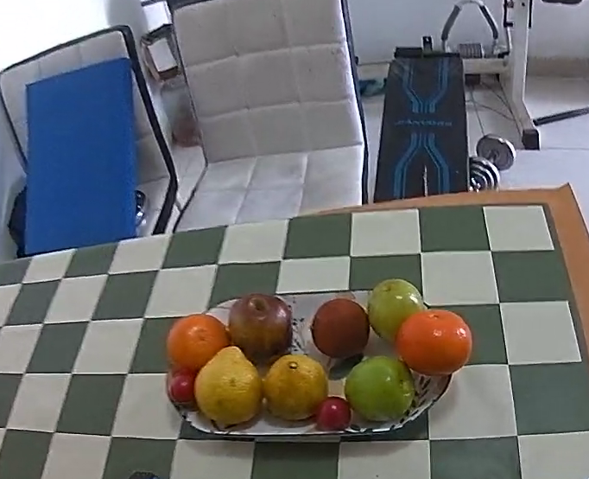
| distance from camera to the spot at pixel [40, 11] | 139.4 cm. |
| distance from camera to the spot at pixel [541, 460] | 39.2 cm. |
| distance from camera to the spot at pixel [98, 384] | 55.5 cm. |
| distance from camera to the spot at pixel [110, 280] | 66.9 cm. |
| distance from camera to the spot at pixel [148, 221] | 125.4 cm. |
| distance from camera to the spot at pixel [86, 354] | 59.1 cm. |
